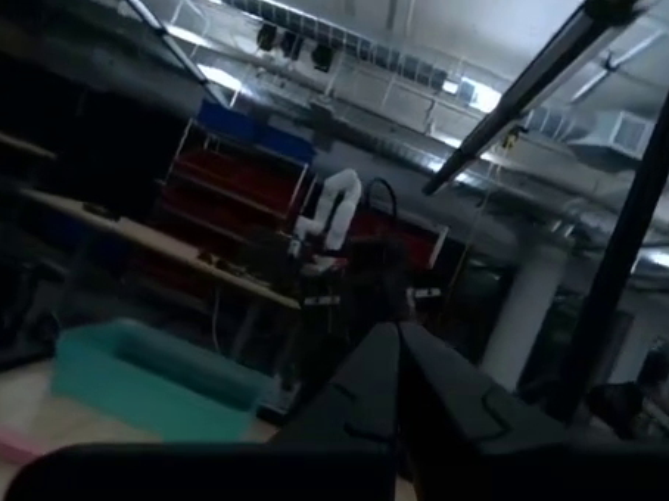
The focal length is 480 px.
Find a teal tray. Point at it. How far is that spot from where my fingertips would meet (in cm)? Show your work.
Where the fingertips would meet: pixel (398, 347), depth ≈ 11.0 cm
Teal tray: pixel (139, 375), depth ≈ 58.3 cm
Forward = object depth − fingertip depth = 58.3 − 11.0 = 47.3 cm
Right of the fingertips ≈ -27.4 cm
Down from the fingertips ≈ 11.7 cm
Straight-line distance = √(forward² + right² + down²) = √(47.3² + (-27.4)² + 11.7²) = 55.9 cm
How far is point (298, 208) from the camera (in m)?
4.049
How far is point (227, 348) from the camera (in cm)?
317.0
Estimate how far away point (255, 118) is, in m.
4.129
